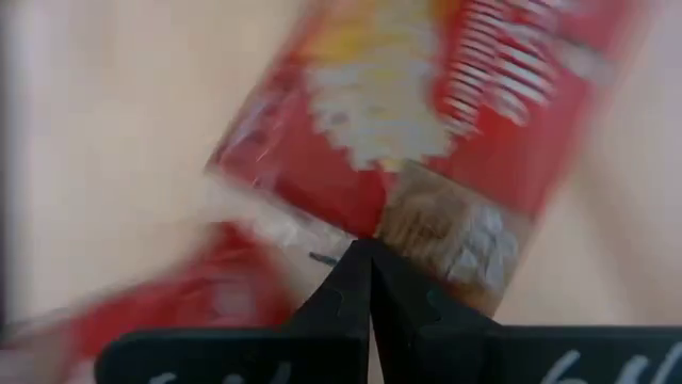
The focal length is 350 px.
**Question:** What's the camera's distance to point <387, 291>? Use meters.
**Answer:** roughly 0.08 m

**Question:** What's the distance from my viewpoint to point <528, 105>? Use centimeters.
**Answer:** roughly 11 cm

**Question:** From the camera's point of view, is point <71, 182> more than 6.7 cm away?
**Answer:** yes

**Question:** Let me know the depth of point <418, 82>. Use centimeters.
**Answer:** roughly 11 cm

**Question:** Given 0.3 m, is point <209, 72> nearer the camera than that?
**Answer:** yes

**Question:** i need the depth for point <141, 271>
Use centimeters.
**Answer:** roughly 12 cm

